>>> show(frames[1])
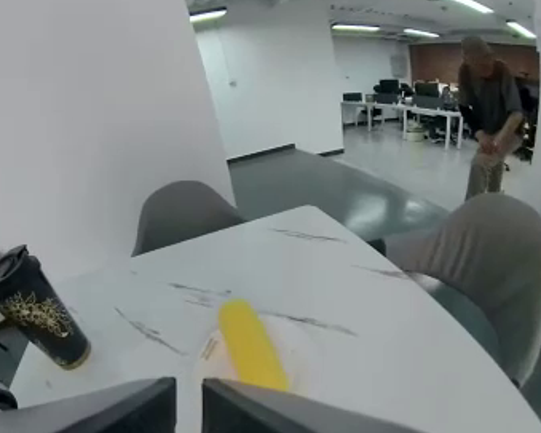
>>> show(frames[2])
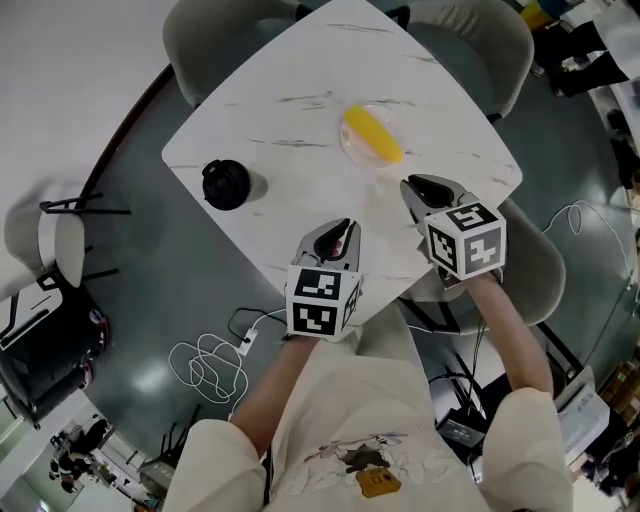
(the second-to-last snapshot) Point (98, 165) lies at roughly 106 centimetres from the camera.
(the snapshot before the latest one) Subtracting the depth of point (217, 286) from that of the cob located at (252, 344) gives -15 centimetres.
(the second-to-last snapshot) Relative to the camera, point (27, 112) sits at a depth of 81 centimetres.
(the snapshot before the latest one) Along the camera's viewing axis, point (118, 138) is 107 centimetres out.
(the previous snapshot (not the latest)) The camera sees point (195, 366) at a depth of 26 centimetres.
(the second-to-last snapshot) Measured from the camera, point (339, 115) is 469 centimetres away.
